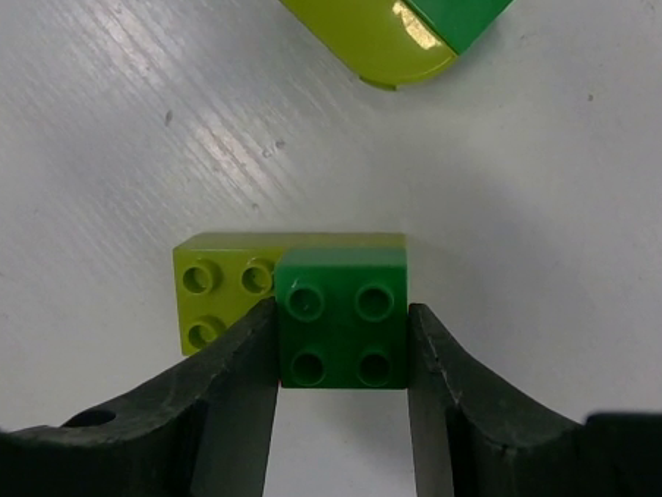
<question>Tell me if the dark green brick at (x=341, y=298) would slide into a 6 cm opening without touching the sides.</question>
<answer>Yes.</answer>
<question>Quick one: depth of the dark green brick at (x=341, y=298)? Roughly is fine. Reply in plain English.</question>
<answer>The distance between the camera and the dark green brick at (x=341, y=298) comes out to 13 cm.</answer>
